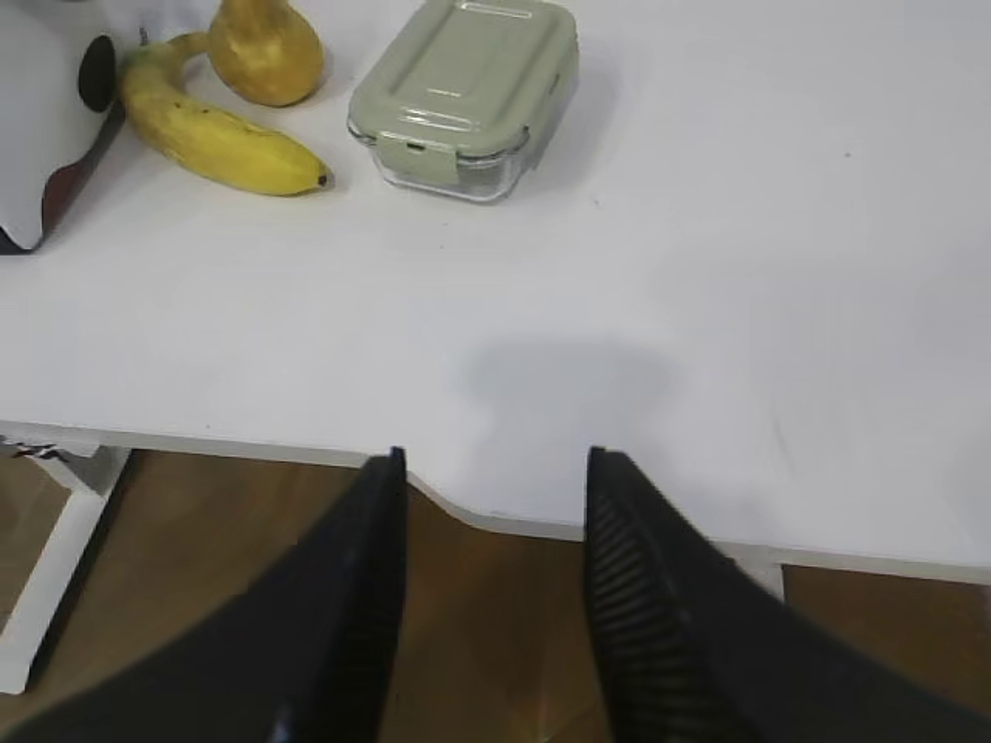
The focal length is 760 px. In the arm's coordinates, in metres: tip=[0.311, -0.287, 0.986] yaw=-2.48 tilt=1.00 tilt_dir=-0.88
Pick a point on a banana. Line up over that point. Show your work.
Banana: at (211, 129)
Where the gripper would land: (513, 698)
Error right in the picture ≈ -0.165 m
Error up in the picture ≈ 0.306 m
Picture right, in the arm's axes = (cos(yaw), sin(yaw)) = (cos(-2.48), sin(-2.48)) = (-0.789, -0.614)
Picture up, in the arm's axes = (-sin(yaw), cos(yaw)) = (0.614, -0.789)
Move = error right * picture right + error up * picture up = -0.165 * (-0.789, -0.614) + 0.306 * (0.614, -0.789) = (0.318, -0.140) m
Target = tip + move = (0.311, -0.287) + (0.318, -0.140) = (0.629, -0.427) m
Length of the move = sqrt(0.318^2 + (-0.140)^2) = 0.347 m
Lined up to begin with (within 0.02 m)? 0.347 >= 0.02, so no
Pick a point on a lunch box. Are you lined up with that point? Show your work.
Lunch box: at (465, 93)
Where the gripper would land: (513, 698)
Error right in the picture ≈ -0.015 m
Error up in the picture ≈ 0.295 m
Picture right, in the arm's axes = (cos(yaw), sin(yaw)) = (cos(-2.48), sin(-2.48)) = (-0.789, -0.614)
Picture up, in the arm's axes = (-sin(yaw), cos(yaw)) = (0.614, -0.789)
Move = error right * picture right + error up * picture up = -0.015 * (-0.789, -0.614) + 0.295 * (0.614, -0.789) = (0.193, -0.224) m
Target = tip + move = (0.311, -0.287) + (0.193, -0.224) = (0.504, -0.511) m
Length of the move = sqrt(0.193^2 + (-0.224)^2) = 0.296 m
Lined up (within 0.02 m)? 0.296 >= 0.02, so no
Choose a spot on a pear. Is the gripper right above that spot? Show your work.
Pear: at (267, 47)
Where the gripper would land: (513, 698)
Error right in the picture ≈ -0.139 m
Error up in the picture ≈ 0.370 m
Picture right, in the arm's axes = (cos(yaw), sin(yaw)) = (cos(-2.48), sin(-2.48)) = (-0.789, -0.614)
Picture up, in the arm's axes = (-sin(yaw), cos(yaw)) = (0.614, -0.789)
Move = error right * picture right + error up * picture up = -0.139 * (-0.789, -0.614) + 0.370 * (0.614, -0.789) = (0.337, -0.207) m
Target = tip + move = (0.311, -0.287) + (0.337, -0.207) = (0.648, -0.494) m
Length of the move = sqrt(0.337^2 + (-0.207)^2) = 0.395 m
Lined up (within 0.02 m)? 0.395 >= 0.02, so no
